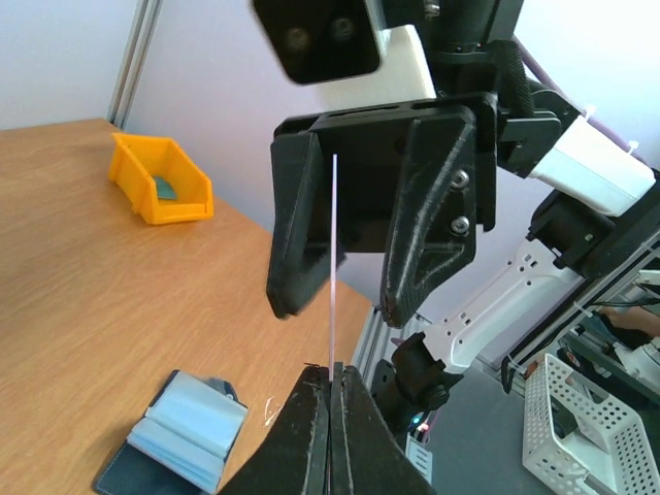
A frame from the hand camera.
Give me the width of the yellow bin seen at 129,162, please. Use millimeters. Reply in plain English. My estimate is 174 mm.
